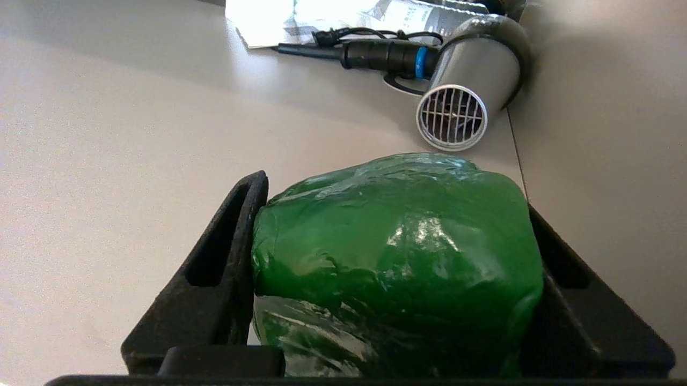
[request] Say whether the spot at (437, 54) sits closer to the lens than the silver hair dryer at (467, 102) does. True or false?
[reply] false
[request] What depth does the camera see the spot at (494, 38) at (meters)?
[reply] 0.293 m
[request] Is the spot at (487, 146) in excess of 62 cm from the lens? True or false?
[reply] false
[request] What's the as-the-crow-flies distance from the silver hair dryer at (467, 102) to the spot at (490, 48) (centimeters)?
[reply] 7.3 cm
